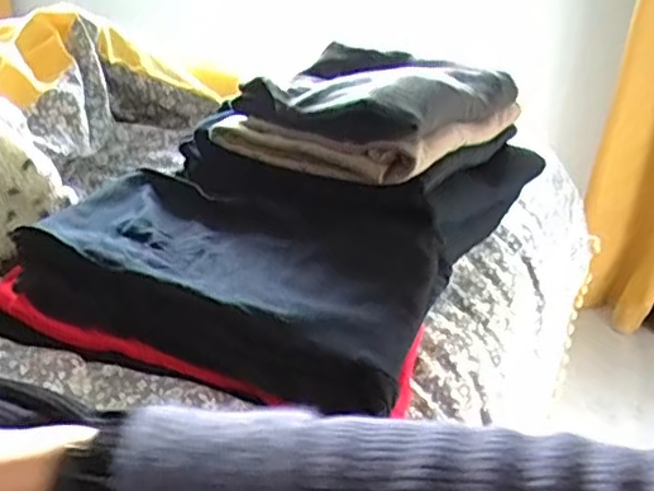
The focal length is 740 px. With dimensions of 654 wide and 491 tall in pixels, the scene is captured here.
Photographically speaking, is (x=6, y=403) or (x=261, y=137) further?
(x=261, y=137)

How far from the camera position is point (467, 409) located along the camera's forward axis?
22.25 inches

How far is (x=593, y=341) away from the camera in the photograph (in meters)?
1.467

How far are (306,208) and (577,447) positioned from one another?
0.384m

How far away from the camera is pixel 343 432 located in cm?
26.5

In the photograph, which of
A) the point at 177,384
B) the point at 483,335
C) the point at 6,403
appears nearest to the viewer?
the point at 6,403

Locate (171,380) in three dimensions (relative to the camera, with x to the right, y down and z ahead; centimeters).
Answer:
(-10.8, 9.3, 51.0)

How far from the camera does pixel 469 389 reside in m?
0.576

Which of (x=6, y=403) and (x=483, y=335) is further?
(x=483, y=335)

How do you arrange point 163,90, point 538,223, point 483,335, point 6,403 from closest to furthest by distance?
point 6,403 → point 483,335 → point 538,223 → point 163,90

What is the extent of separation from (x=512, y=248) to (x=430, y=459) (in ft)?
1.835

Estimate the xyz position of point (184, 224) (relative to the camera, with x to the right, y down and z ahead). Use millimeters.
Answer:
(-117, -17, 602)

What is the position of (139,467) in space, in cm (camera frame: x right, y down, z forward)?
(-6.3, 7.5, 24.8)

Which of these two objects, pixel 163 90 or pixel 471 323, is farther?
pixel 163 90

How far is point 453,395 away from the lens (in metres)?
0.564

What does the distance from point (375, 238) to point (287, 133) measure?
137 mm

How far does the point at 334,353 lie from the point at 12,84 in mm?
473

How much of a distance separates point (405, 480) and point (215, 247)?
36.4 cm

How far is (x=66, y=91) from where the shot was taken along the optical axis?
0.765m

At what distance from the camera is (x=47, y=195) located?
629 millimetres

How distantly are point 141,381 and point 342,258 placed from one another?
171 mm

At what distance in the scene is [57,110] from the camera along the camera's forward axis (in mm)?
757

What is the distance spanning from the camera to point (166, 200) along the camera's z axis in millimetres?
636
